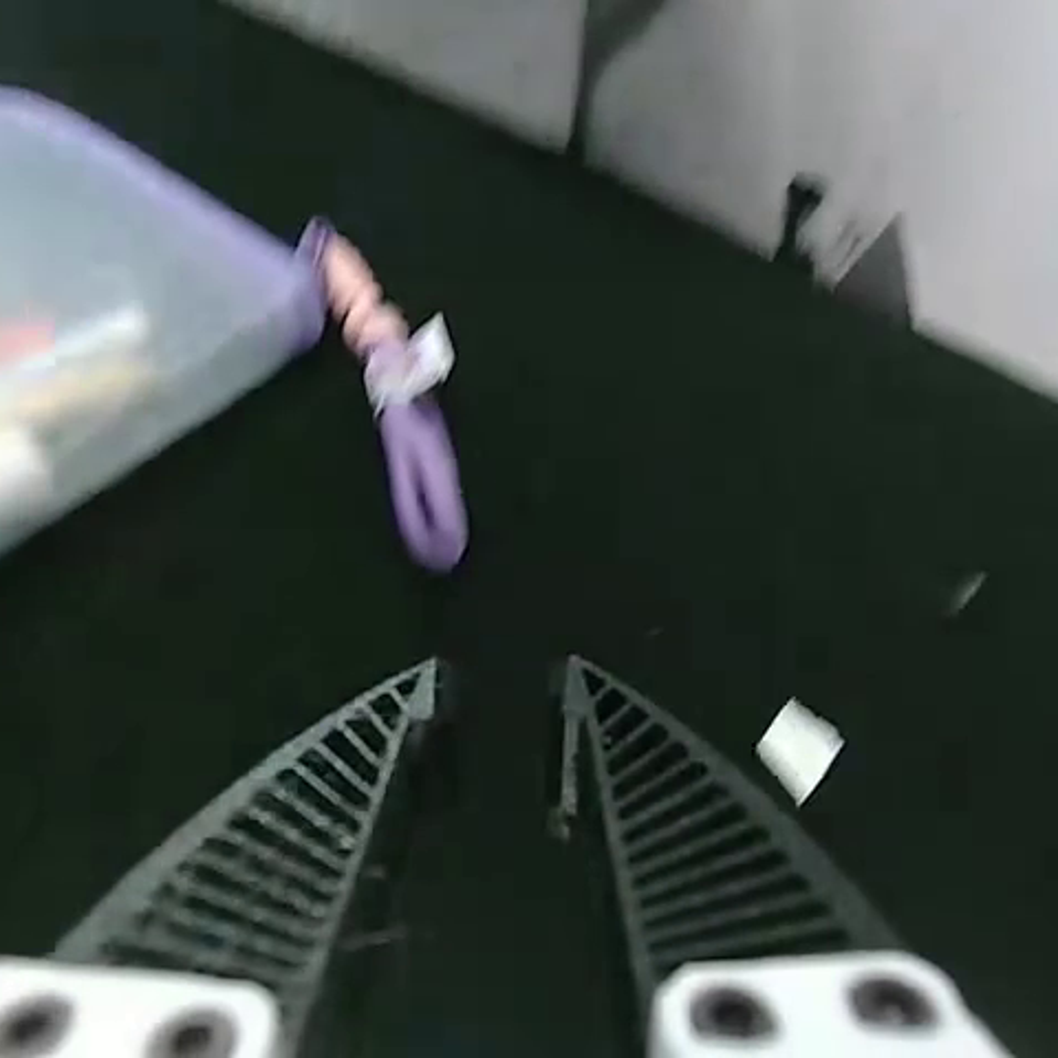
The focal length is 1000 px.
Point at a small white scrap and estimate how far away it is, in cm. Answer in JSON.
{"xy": [801, 743], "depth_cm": 29.9}
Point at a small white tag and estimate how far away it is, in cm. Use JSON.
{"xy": [404, 373], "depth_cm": 31.1}
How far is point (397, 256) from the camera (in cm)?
36.6
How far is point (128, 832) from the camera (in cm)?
22.1
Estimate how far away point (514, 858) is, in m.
0.248
